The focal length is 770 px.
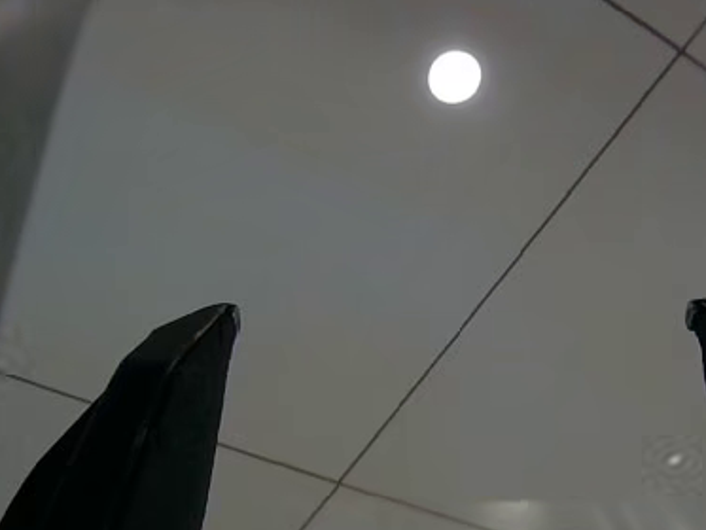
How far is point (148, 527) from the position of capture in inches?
3.16

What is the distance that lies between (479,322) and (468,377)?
6.9cm

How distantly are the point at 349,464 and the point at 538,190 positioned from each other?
0.381 m

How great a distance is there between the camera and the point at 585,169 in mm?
667

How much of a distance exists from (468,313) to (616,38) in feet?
0.962

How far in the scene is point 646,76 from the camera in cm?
61.9

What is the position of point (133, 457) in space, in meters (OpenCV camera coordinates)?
(-0.021, 0.019, 0.078)

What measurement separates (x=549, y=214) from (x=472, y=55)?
0.172 metres

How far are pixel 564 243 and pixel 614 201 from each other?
5.9 cm

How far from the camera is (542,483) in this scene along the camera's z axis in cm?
86.6

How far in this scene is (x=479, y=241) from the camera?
0.707 m

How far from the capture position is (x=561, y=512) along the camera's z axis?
2.908 ft

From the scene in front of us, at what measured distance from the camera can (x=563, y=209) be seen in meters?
0.688

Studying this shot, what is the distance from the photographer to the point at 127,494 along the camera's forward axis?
0.249ft

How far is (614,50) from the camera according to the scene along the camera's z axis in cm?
60.6

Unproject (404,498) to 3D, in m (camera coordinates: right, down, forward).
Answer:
(0.059, 0.262, 0.882)

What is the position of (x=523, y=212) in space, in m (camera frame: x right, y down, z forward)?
(0.155, -0.048, 0.690)

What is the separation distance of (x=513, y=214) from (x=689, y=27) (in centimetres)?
21.6
